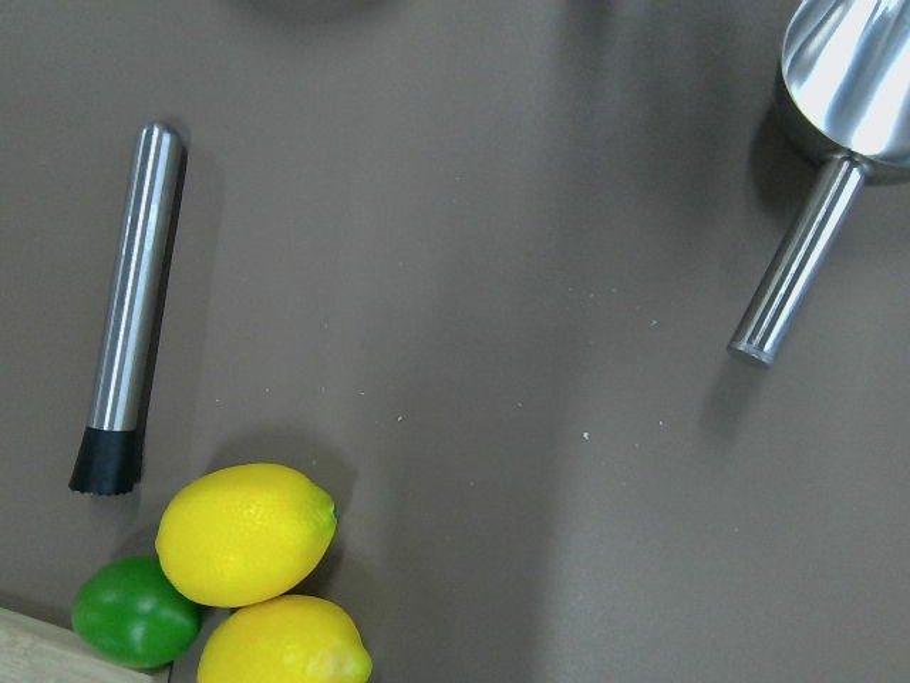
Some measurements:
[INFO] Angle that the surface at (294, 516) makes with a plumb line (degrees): 47
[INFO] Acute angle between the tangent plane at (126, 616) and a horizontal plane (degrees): 12
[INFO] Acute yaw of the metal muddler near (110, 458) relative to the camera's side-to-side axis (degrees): 82
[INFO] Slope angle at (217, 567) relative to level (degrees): 11
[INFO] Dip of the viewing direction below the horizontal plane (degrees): 79
